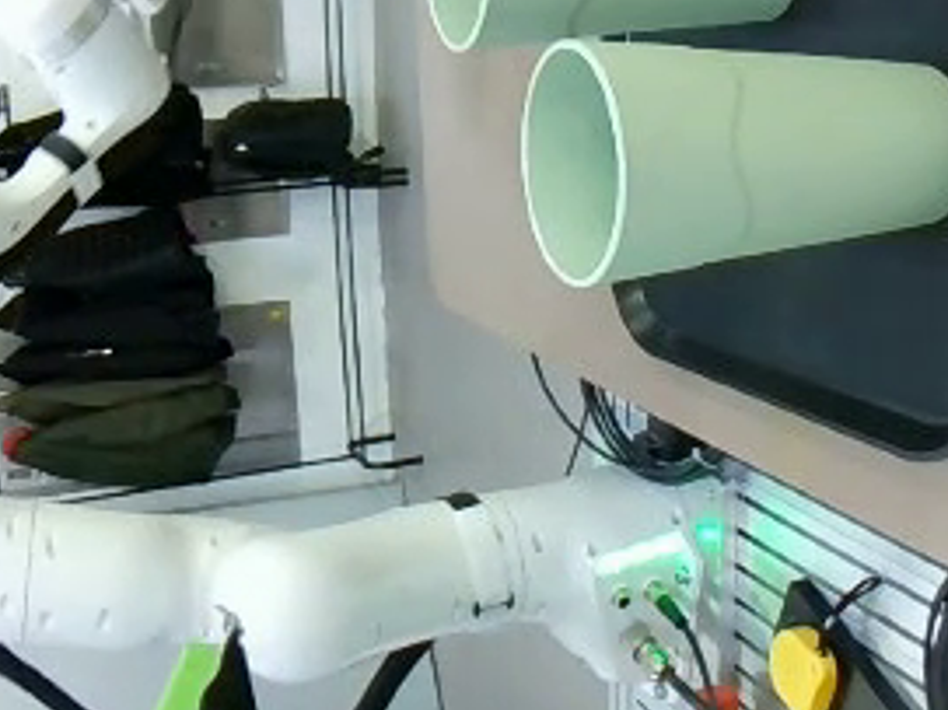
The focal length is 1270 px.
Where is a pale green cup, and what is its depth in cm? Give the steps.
Position in the image: (669, 159)
Endpoints: (746, 54), (746, 253)
Size in the image = 253 - 54 = 199 px
Actual size ≈ 7.0 cm
Distance = focal length · actual size / size in the image = 1270 · 7.0 / 199 = 44.7 cm
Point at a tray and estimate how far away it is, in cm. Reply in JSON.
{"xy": [869, 334], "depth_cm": 55.5}
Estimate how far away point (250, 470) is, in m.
4.090
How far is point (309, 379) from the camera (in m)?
4.113
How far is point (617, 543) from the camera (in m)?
0.987
